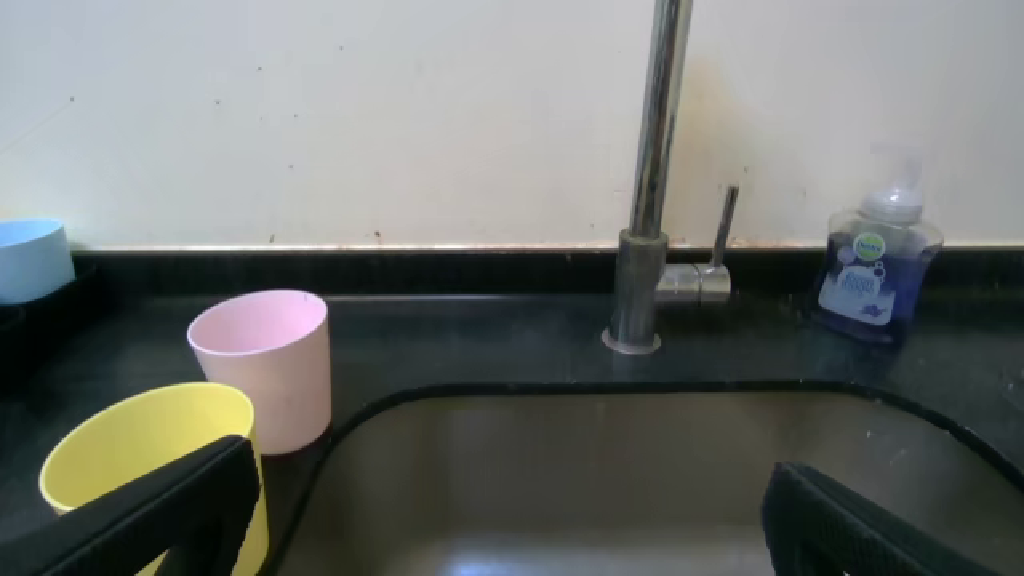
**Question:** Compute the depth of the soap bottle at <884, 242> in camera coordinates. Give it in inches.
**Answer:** 16.5

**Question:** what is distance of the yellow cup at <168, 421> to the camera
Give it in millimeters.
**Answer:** 250

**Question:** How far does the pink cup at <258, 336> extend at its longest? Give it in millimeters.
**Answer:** 96

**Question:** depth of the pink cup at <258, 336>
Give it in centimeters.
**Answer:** 32.8

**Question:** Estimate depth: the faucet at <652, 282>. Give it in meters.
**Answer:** 0.402

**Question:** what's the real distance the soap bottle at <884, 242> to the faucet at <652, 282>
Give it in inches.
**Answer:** 7.7

